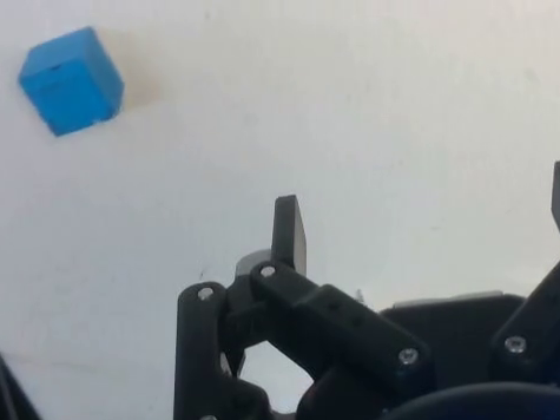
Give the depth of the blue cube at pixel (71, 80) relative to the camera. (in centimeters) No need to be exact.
Looks like 50 cm.
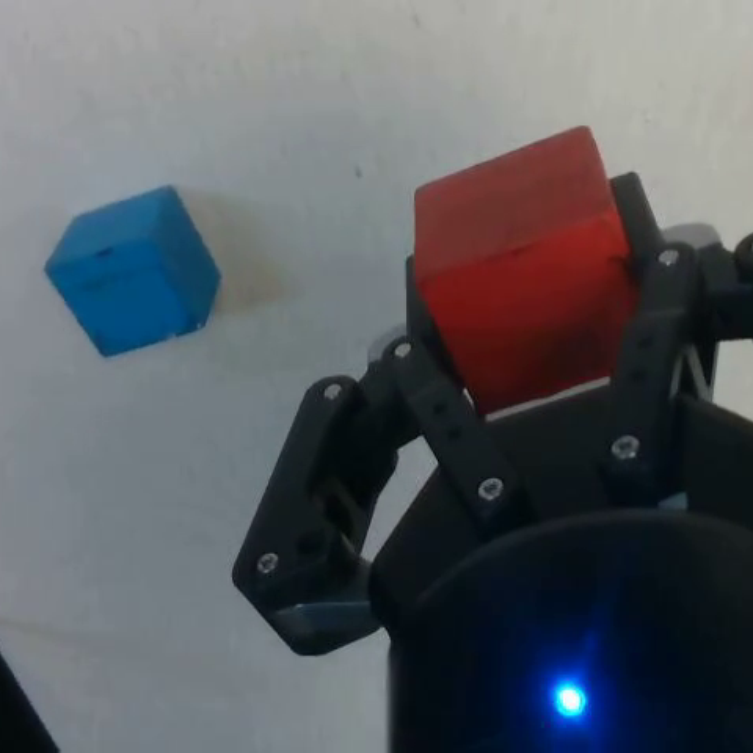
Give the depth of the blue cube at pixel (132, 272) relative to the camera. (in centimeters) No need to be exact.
Looks like 40 cm.
